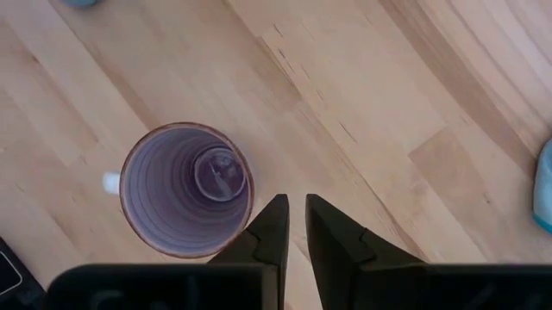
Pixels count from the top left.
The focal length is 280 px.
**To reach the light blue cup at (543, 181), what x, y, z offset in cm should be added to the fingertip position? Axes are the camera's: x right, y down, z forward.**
(23.9, 0.4, 14.7)

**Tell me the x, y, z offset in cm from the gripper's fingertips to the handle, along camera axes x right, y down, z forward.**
(-17.4, 0.2, 17.2)

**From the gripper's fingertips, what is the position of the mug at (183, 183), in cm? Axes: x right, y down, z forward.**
(-9.1, 0.6, 13.8)

